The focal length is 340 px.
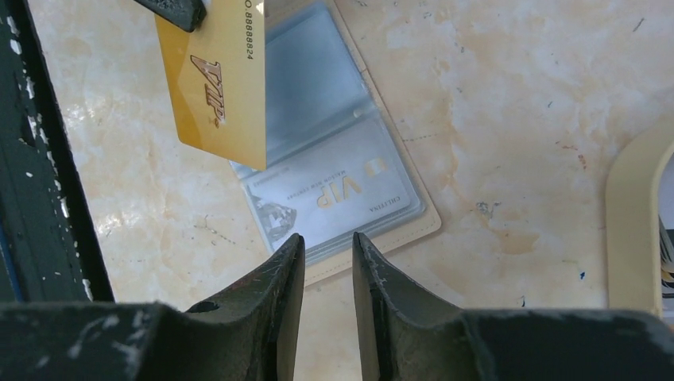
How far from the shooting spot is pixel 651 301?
0.474 feet

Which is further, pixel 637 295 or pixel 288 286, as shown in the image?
pixel 637 295

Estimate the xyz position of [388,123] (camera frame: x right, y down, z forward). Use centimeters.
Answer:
(3.0, -4.1, 20.2)

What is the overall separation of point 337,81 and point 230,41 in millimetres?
75

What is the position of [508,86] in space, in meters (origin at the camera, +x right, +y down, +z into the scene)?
(0.094, -0.058, 0.187)

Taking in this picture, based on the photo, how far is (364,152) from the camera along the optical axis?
0.640 feet

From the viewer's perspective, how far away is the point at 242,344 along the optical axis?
4.7 centimetres

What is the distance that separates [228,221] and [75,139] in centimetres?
13.5

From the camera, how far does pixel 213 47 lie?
0.140 metres

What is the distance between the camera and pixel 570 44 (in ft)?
0.589

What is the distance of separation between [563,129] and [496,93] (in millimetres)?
40

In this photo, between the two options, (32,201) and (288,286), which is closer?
(288,286)

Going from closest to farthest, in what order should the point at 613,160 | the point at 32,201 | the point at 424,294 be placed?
1. the point at 424,294
2. the point at 613,160
3. the point at 32,201

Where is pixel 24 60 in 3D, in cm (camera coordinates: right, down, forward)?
(-23.4, -9.9, 25.4)

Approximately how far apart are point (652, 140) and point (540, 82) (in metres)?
0.057

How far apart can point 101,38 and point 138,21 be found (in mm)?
33

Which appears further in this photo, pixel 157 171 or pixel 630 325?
pixel 157 171

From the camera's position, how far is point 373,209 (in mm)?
196

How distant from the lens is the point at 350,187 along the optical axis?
0.198 metres

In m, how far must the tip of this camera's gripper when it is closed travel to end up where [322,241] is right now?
0.055

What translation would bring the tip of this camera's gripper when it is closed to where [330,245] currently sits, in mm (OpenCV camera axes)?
(0, 11, 54)

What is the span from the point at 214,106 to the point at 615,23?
0.206m

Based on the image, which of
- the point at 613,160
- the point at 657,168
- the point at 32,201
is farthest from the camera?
the point at 32,201

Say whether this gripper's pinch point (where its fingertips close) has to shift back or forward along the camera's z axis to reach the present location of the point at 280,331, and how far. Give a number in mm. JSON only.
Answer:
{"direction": "back", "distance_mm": 71}

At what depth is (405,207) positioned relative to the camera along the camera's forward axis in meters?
0.191

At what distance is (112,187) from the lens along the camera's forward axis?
246mm

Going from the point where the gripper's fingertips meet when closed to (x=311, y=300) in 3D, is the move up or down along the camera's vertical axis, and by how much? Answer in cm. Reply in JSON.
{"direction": "down", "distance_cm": 4.9}
